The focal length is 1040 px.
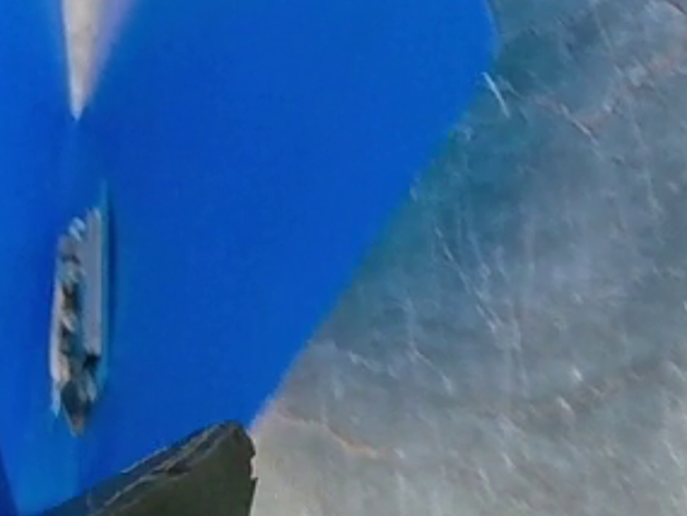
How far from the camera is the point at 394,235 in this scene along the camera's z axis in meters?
0.31

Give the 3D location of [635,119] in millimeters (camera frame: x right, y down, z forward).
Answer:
(65, -31, 227)

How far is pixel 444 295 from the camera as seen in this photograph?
0.29 metres

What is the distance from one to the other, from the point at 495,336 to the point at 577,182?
0.165 ft

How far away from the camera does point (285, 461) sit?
37.2 cm

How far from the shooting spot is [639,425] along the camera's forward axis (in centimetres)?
23.0

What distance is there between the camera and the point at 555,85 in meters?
0.25

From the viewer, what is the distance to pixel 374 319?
319 mm

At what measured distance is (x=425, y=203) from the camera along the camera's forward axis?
11.63 inches

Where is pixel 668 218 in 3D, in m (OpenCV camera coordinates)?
(0.071, -0.009, 0.220)

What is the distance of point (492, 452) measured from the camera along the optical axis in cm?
27.4

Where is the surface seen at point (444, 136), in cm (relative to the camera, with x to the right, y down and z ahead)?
(2.8, -3.3, 28.6)

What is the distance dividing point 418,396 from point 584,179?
92 millimetres

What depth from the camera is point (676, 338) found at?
0.22 meters
